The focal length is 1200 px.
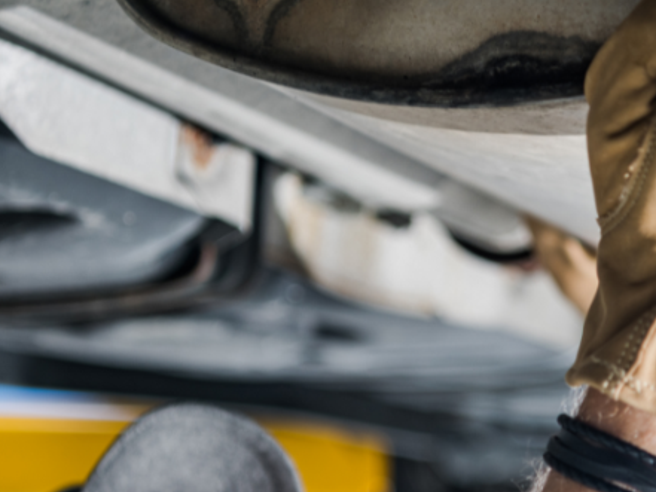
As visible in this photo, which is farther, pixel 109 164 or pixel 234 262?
pixel 234 262

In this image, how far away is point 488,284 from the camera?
4.77 feet

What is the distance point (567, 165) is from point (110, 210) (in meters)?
0.47

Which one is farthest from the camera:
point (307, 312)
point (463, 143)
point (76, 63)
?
point (307, 312)

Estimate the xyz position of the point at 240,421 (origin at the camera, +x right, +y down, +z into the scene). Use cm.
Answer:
(-10, 21, 142)

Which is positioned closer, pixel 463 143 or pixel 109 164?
pixel 463 143

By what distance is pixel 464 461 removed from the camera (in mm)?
2628

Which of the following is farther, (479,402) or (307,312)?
(479,402)

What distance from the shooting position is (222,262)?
1.29 meters

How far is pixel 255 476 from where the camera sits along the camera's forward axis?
1.46 meters

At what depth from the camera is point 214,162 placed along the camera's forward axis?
1.09 meters

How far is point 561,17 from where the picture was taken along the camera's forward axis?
0.61m

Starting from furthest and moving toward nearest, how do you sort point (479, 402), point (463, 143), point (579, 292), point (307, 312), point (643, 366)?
point (479, 402)
point (307, 312)
point (579, 292)
point (463, 143)
point (643, 366)

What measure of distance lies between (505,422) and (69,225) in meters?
1.49

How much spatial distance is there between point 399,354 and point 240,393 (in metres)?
0.49

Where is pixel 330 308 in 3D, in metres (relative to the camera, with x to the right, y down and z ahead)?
(0.00, 0.08, 1.45)

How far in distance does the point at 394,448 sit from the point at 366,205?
1.42m

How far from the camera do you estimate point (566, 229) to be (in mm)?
1025

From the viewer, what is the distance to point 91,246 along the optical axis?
117cm

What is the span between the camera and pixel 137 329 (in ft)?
5.15

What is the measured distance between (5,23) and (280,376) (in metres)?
1.22

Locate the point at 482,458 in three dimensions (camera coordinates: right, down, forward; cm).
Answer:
(34, 47, 261)

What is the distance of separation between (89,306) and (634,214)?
890mm
